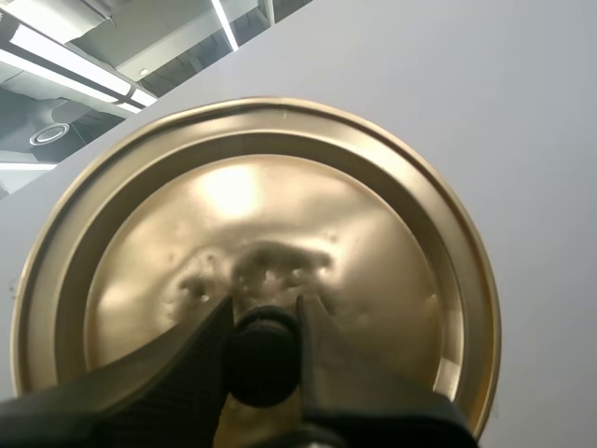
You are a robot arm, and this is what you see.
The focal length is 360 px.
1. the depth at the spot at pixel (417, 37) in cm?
Maybe 38.3 centimetres.
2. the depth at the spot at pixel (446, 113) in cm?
Maybe 36.6 centimetres.
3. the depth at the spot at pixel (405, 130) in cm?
Maybe 36.6 centimetres.
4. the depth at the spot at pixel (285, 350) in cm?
Maybe 11.6 centimetres.
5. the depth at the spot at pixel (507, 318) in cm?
Maybe 34.0 centimetres.
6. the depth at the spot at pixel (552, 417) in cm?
Maybe 34.0 centimetres.
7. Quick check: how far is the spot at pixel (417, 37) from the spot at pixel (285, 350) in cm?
About 37.9 centimetres, straight-line.
